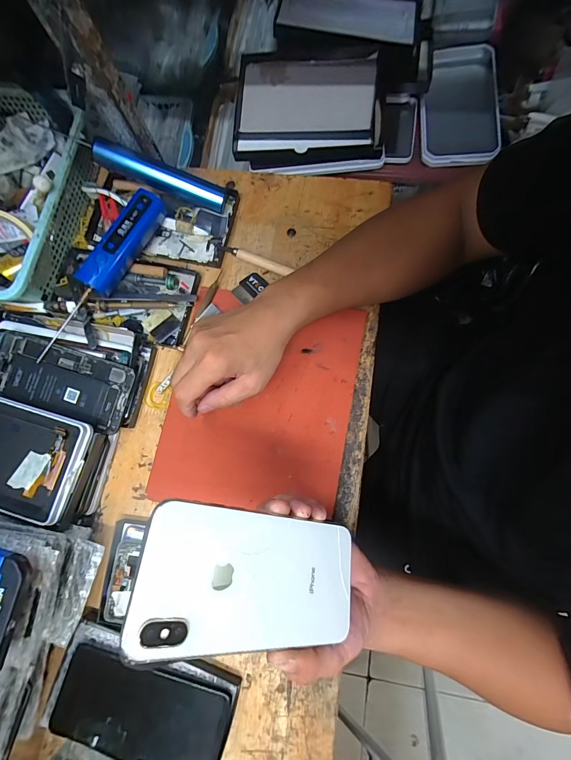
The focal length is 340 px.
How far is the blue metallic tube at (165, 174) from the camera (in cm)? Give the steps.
Opposite edges: (92, 150), (225, 203)
Real size ≈ 17.4 cm
Size in the image = sqrt((225 - 92)^2 + (203 - 150)^2) = 143 px
Distance from the camera = focal length * real size / size in the image = 340 * 17.4 / 143 = 41.4 cm
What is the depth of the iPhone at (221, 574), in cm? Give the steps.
Opposite edges: (132, 586), (350, 586)
Real size ≈ 12.6 cm
Size in the image = 350 - 132 = 218 px
Distance from the camera = focal length * real size / size in the image = 340 * 12.6 / 218 = 19.7 cm
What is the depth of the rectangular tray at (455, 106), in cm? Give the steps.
Opposite edges: (458, 46), (462, 167)
Real size ≈ 16.0 cm
Size in the image = sqrt((462 - 458)^2 + (167 - 46)^2) = 121 px
Distance from the camera = focal length * real size / size in the image = 340 * 16.0 / 121 = 45.0 cm
